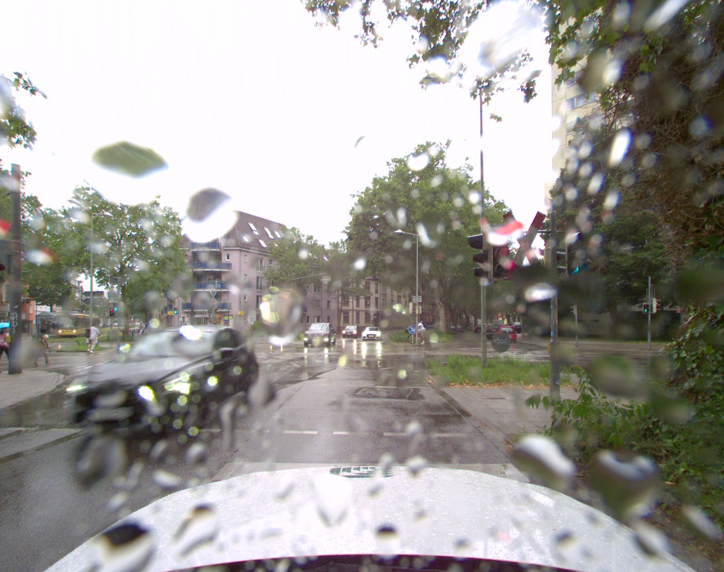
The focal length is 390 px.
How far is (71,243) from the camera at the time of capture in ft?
101

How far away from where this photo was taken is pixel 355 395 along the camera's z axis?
7.80 metres

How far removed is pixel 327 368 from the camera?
1208 centimetres

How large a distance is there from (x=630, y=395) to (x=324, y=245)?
2191 inches

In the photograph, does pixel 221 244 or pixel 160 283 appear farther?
pixel 221 244

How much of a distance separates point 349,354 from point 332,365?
15.5 ft

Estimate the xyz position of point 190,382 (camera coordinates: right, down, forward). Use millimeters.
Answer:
(-2547, 1421, 5565)

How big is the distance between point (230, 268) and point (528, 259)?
2010 inches

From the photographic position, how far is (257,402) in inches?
278

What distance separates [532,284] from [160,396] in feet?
21.2

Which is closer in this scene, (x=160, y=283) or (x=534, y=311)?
(x=160, y=283)

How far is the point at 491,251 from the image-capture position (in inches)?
289

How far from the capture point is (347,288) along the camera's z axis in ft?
207

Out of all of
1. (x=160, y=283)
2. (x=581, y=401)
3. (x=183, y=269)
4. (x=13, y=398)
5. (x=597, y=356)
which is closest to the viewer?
(x=597, y=356)

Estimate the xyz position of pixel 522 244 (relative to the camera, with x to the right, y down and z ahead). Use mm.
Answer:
(2920, -720, 7185)

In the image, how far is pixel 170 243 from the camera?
3792 centimetres

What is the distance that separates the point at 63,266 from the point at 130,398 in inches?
1279

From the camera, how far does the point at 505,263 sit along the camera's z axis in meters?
7.06

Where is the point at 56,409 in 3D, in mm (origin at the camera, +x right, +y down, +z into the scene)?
(-5458, 2182, 6608)

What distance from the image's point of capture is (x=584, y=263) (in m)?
6.86

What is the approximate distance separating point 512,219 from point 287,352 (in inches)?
987

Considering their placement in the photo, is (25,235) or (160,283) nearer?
(25,235)

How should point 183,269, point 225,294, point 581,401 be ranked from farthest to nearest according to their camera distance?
1. point 225,294
2. point 183,269
3. point 581,401
